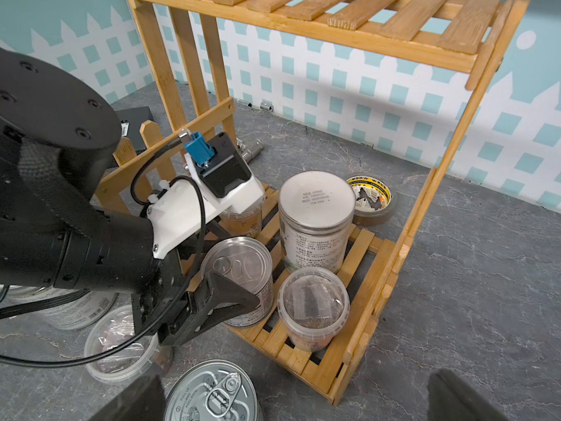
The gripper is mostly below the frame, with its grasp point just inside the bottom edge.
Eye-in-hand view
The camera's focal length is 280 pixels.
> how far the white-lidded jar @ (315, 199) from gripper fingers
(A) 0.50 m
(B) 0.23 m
(B)
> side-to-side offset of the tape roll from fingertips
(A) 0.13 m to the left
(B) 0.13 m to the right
(B)
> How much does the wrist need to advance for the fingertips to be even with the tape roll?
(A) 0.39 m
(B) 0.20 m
(A)
